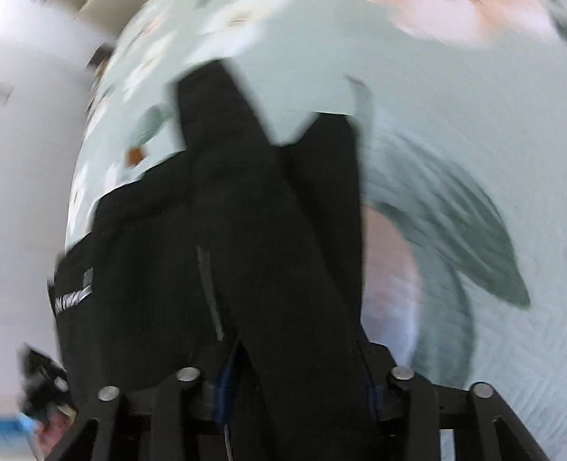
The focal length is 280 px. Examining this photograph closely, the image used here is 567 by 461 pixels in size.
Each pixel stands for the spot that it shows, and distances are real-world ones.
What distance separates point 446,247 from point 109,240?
242mm

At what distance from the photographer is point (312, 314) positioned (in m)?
0.099

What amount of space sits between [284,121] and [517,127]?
18.7 cm

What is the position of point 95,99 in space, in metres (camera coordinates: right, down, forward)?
(-0.764, -0.547, 0.844)

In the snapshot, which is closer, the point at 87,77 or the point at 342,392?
the point at 342,392

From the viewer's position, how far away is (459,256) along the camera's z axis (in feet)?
0.453

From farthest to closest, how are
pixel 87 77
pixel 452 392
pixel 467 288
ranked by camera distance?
pixel 87 77 > pixel 467 288 > pixel 452 392

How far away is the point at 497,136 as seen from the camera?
0.134 metres

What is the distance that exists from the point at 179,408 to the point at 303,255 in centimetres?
7.6

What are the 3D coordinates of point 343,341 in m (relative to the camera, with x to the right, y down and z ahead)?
(0.021, 0.039, 0.091)

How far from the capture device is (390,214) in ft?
0.546

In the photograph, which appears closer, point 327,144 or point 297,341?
point 297,341

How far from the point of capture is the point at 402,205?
0.535 ft

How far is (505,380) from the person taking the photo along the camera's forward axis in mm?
105

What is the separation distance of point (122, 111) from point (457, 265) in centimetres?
67.5

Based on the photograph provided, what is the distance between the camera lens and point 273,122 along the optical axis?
0.239m

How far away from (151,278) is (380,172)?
168mm

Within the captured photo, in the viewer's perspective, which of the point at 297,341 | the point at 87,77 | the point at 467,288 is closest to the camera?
the point at 297,341

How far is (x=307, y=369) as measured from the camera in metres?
0.086

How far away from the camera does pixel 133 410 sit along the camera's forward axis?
6.0 cm

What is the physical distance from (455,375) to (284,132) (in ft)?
0.725

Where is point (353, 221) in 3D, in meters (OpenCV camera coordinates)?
(0.038, -0.005, 0.149)
